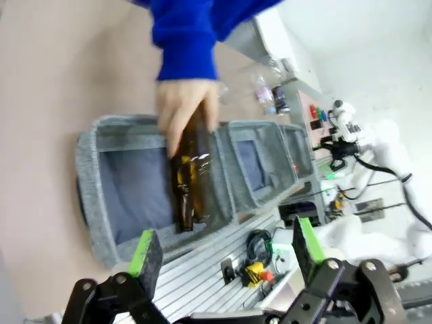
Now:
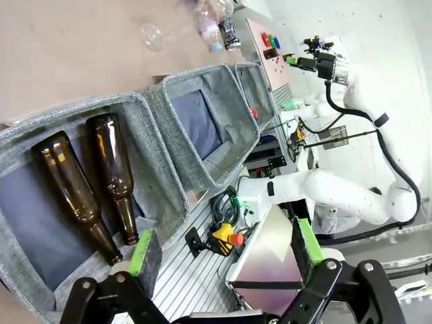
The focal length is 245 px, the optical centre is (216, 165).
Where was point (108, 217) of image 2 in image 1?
[173, 208]
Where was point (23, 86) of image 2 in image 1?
[132, 100]
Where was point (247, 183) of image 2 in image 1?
[282, 233]
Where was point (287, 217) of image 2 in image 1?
hidden
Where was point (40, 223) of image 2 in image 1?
[125, 193]
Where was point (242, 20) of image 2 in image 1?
[294, 92]
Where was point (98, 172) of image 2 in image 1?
[173, 174]
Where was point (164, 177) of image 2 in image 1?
[220, 189]
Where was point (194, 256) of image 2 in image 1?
[225, 283]
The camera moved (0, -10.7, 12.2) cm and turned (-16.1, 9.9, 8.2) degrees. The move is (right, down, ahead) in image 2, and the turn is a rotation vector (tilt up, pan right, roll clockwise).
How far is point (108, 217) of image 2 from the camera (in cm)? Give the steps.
Match in image 1: (173, 208)
Lens distortion: too large to triangulate
Depth by eye ≈ 34.2 cm
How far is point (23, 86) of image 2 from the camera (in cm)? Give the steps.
Match in image 1: (132, 100)
Lens distortion: too large to triangulate
Depth by eye ≈ 24.6 cm
